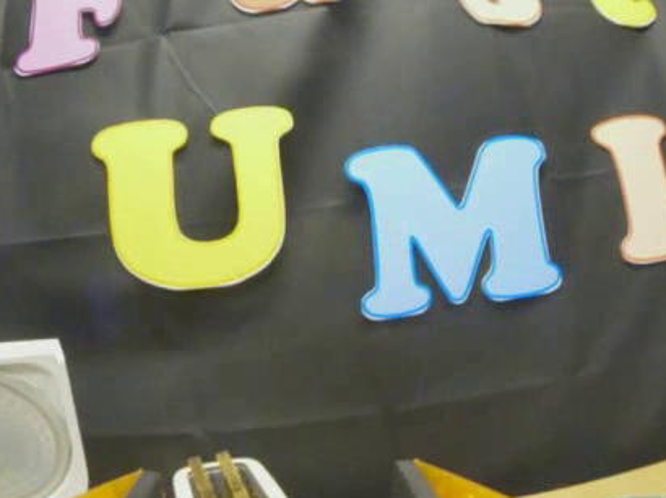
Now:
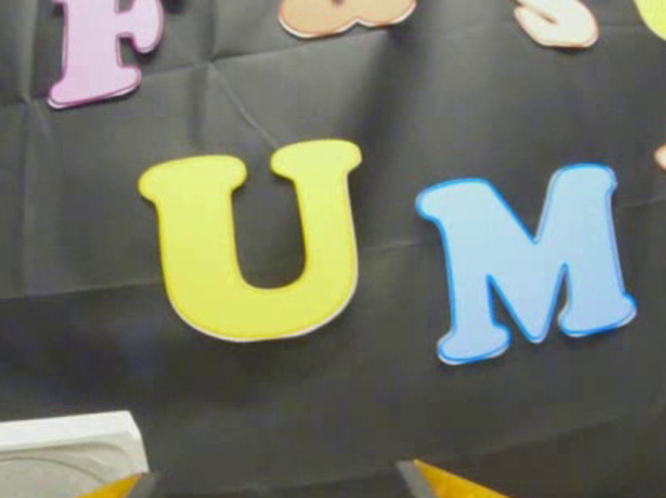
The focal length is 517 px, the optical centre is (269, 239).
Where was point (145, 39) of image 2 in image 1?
[105, 14]
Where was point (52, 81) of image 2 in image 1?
[19, 52]
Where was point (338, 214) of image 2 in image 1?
[269, 175]
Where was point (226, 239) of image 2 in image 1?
[167, 195]
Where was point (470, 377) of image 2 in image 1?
[392, 333]
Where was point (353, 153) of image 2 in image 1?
[286, 119]
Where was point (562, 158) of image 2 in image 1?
[493, 129]
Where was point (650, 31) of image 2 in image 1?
[598, 13]
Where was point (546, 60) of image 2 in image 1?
[485, 37]
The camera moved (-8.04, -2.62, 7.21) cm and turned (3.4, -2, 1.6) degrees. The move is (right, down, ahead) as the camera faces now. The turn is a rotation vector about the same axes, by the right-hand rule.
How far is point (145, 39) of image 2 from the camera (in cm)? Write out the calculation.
Match in image 1: (105, 14)
Lens distortion: too large to triangulate
Depth by eye ~ 92.2 cm
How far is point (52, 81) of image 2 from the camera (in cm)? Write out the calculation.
Match in image 1: (19, 52)
Lens distortion: too large to triangulate
Depth by eye ~ 92.1 cm
